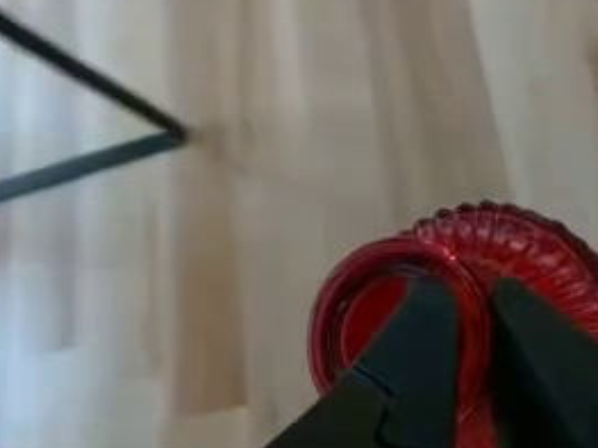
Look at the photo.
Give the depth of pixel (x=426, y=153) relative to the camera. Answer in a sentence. Relative to the camera, pixel (x=426, y=153) sits at a depth of 0.325m.
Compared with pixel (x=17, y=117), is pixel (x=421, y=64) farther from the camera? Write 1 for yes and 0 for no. 0
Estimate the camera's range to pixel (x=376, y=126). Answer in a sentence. By my estimate, pixel (x=376, y=126) is 0.340m from the camera.
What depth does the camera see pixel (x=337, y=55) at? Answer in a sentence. Along the camera's viewing axis, pixel (x=337, y=55) is 0.361m out.
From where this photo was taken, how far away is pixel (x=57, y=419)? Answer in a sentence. The z-distance from the camera to pixel (x=57, y=419) is 0.377m.
